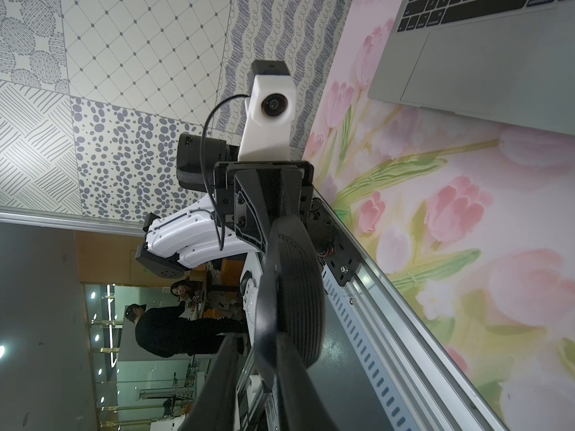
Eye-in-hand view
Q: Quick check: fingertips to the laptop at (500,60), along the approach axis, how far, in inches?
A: About 8.8 inches.
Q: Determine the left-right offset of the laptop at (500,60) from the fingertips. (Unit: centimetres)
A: Approximately 24.9 centimetres right.
